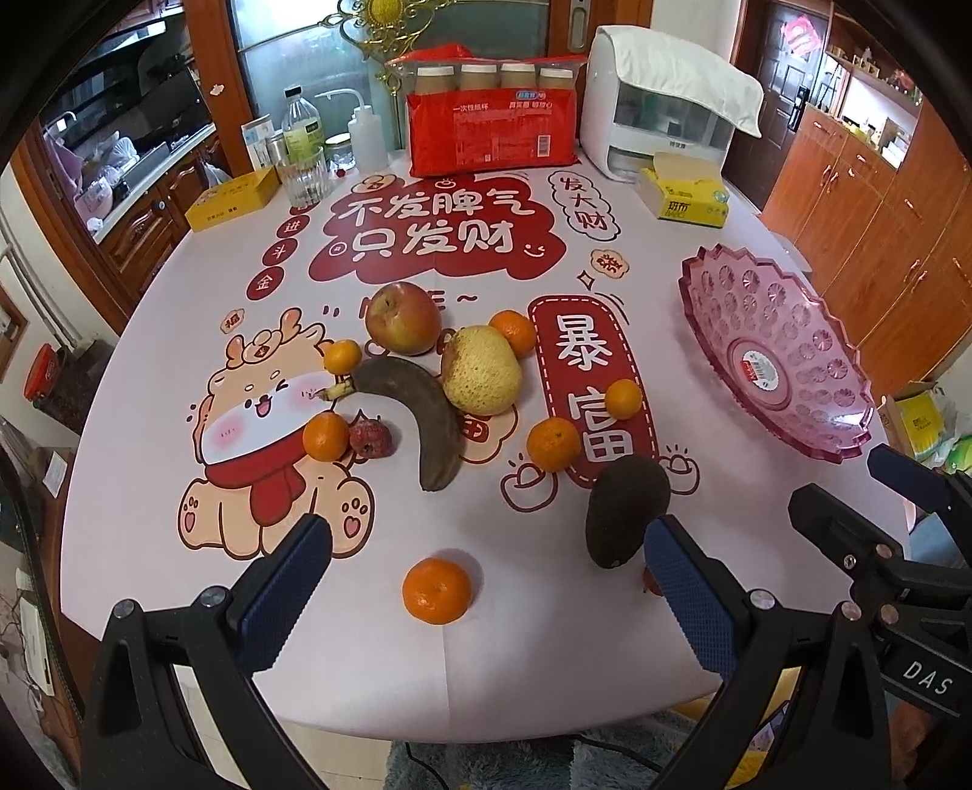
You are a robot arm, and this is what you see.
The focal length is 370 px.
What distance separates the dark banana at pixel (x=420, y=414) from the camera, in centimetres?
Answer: about 28.8cm
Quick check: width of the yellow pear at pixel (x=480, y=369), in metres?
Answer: about 0.059m
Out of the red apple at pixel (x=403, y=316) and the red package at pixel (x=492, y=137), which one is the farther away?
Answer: the red package
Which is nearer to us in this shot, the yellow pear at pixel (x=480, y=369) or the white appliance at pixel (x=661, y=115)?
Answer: the yellow pear
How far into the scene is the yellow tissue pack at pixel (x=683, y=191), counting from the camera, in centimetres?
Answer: about 44.1cm
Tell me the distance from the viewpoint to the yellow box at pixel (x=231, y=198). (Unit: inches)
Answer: about 19.0in
